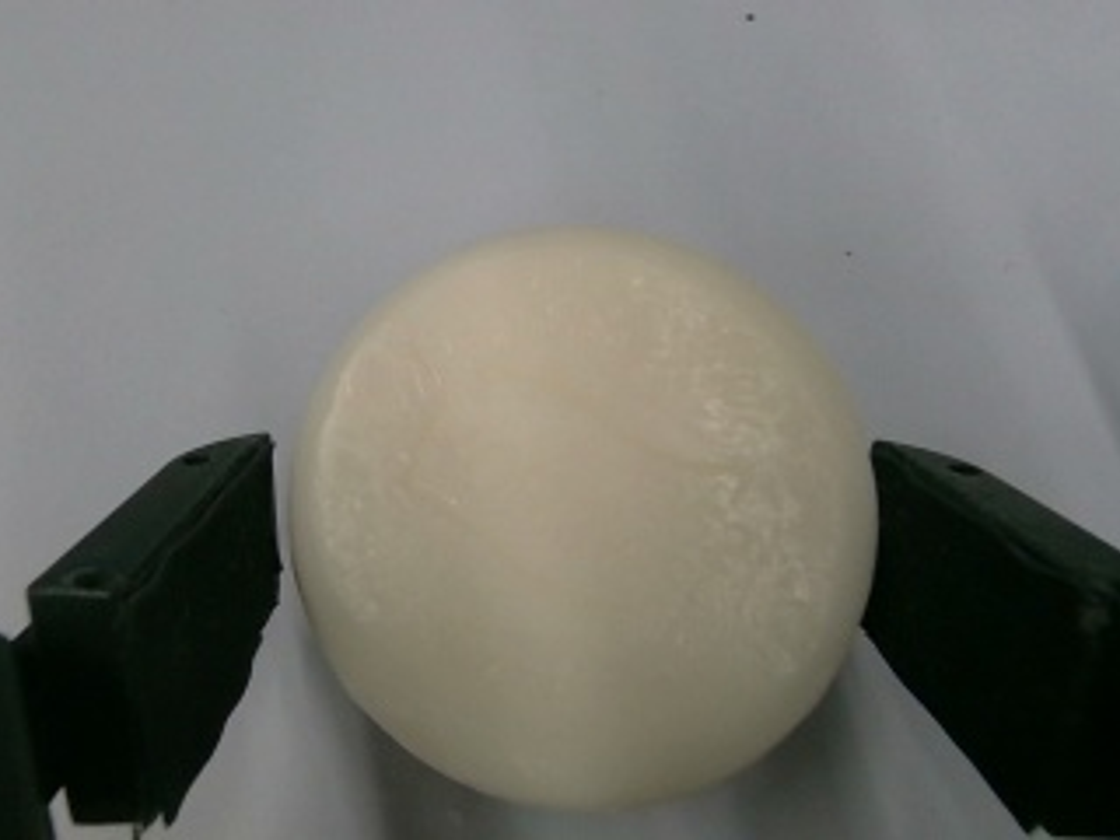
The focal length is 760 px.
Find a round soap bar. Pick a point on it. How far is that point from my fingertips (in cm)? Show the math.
Where the fingertips would meet: pixel (549, 464), depth ≈ 11.2 cm
Round soap bar: pixel (586, 498), depth ≈ 7.7 cm
Ahead = object depth − fingertip depth = 7.7 − 11.2 = -3.5 cm
Right of the fingertips ≈ 0.1 cm
Down from the fingertips ≈ 0.1 cm
Total distance = √(ahead² + right² + down²) = √((-3.5)² + 0.1² + 0.1²) = 3.5 cm
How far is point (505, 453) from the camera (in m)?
0.079
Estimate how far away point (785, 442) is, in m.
0.079
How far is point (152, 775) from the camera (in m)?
0.065
